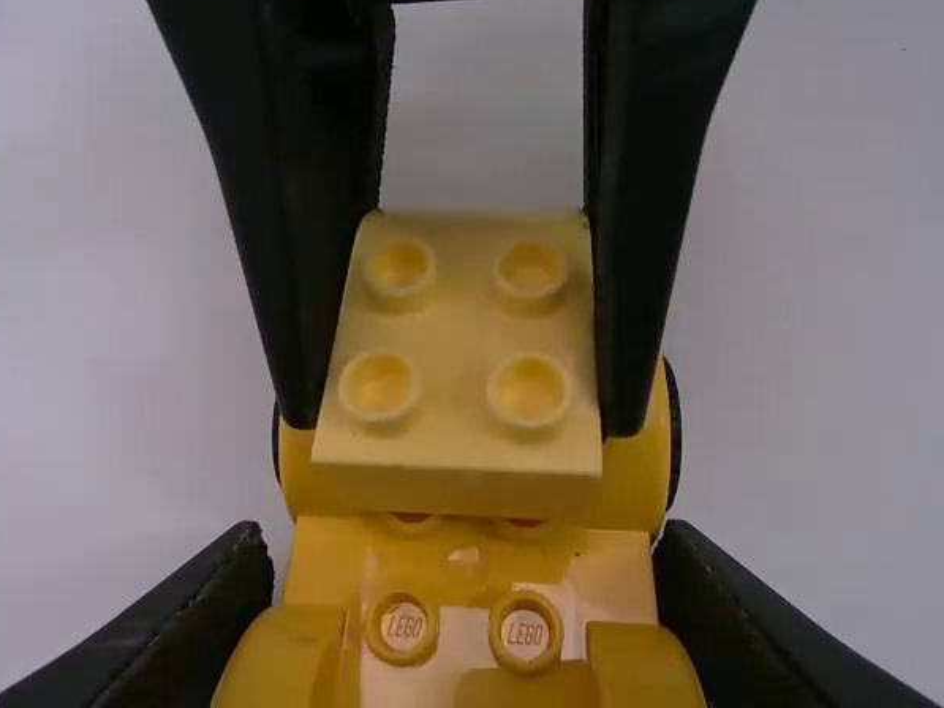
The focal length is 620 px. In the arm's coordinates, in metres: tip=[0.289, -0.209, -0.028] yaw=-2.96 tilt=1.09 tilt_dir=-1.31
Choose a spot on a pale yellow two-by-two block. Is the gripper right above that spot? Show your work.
Pale yellow two-by-two block: pixel (456, 321)
Spot straight below the gripper: (454, 558)
Offset right in the image ≈ 0.006 m
Offset up in the image ≈ 0.019 m
Image right, in the arm's axes = (cos(yaw), sin(yaw)) = (cos(-2.96), sin(-2.96)) = (-0.984, -0.181)
Image up, in the arm's axes = (-sin(yaw), cos(yaw)) = (0.181, -0.984)
Move = offset right × image right + offset up × image up = 0.006 × (-0.984, -0.181) + 0.019 × (0.181, -0.984) = (-0.002, -0.020) m
Target = tip + move = (0.289, -0.209) + (-0.002, -0.020) = (0.287, -0.229) m
Length of the move = √((-0.002)² + (-0.020)²) = 0.02010 m
Lined up (within 0.02 m)? 0.02010 ≥ 0.02, so no
